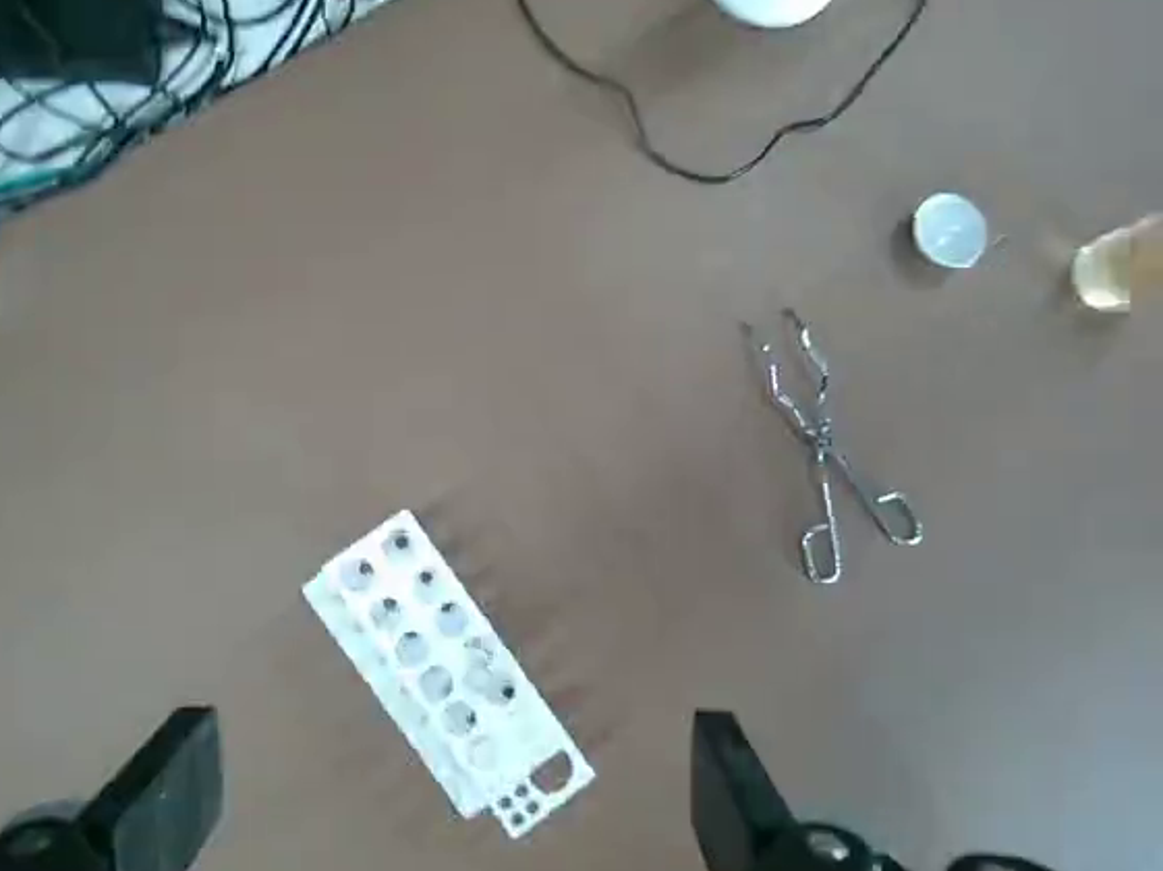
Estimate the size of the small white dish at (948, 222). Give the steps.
Actual size ≈ 6.8 cm
Edges: (950, 193), (950, 268)
Apparent size = 268 - 193 = 75 px
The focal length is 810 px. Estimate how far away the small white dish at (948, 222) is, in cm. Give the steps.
Distance = focal length · actual size / apparent size = 810 · 6.8 / 75 = 73.4 cm
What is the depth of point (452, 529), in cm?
64.4
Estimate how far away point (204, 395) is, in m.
0.63
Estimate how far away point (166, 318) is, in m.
0.63
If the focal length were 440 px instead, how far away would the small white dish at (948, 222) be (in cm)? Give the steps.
Distance = focal length · actual size / apparent size = 440 · 6.8 / 75 = 39.9 cm
